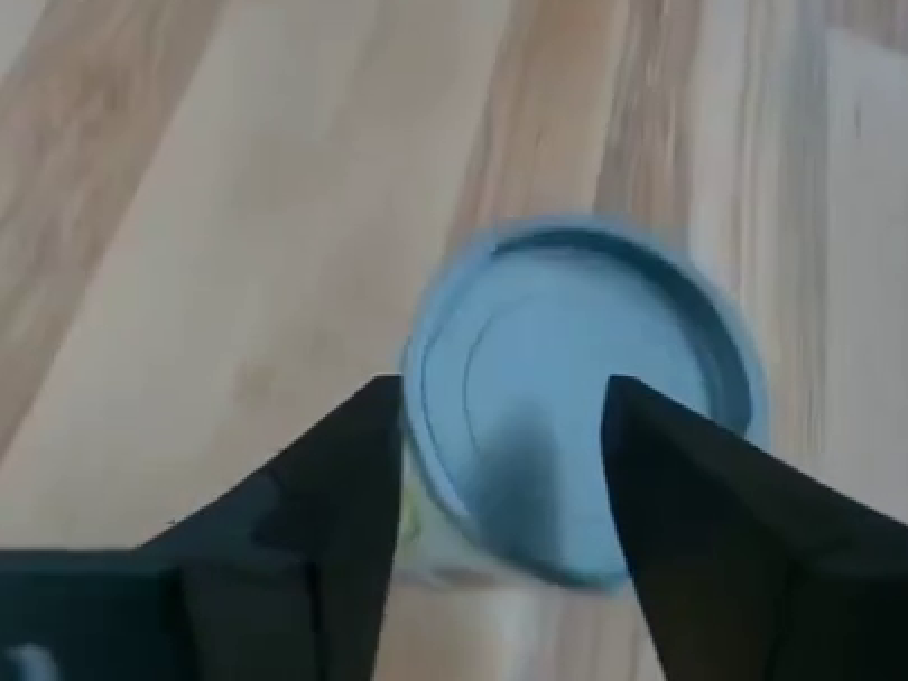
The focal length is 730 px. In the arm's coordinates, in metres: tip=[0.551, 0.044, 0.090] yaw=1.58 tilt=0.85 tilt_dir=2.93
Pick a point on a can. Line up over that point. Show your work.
Can: at (563, 305)
Going straight down, the gripper lands at: (491, 427)
Gap right in the image: about 0.012 m
Gap up in the image: about 0.021 m
Image right, in the arm's axes = (cos(yaw), sin(yaw)) = (cos(1.58), sin(1.58)) = (-0.009, 1.000)
Image up, in the arm's axes = (-sin(yaw), cos(yaw)) = (-1.000, -0.009)
Move = gap right * image right + gap up * image up = 0.012 * (-0.009, 1.000) + 0.021 * (-1.000, -0.009) = (-0.021, 0.012) m
Target = tip + move = (0.551, 0.044) + (-0.021, 0.012) = (0.530, 0.056) m
Length of the move = sqrt((-0.021)^2 + 0.012^2) = 0.024 m
Lined up before the move (within 0.02 m)? 0.024 >= 0.02, so no
